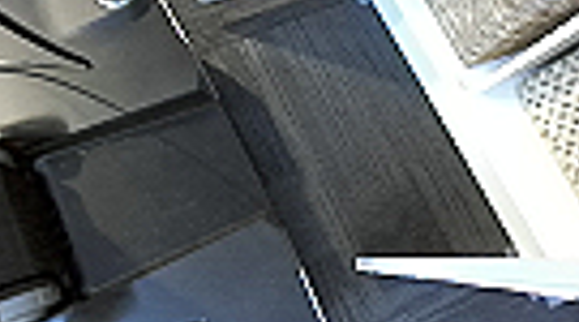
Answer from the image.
**Question:** Which is farther out, the surface at (x=478, y=178) or the surface at (x=126, y=238)? Answer in a sentence.
**Answer:** I'd go with the surface at (x=478, y=178).

**Question:** Let me know the depth of the surface at (x=32, y=259). Use inches. No need to be exact. Answer in a sentence.
**Answer:** It's 14 in away.

**Question:** Quick one: the surface at (x=40, y=251) nearer the lens than the surface at (x=512, y=53)? Write 1 for yes and 0 for no.
**Answer:** 1

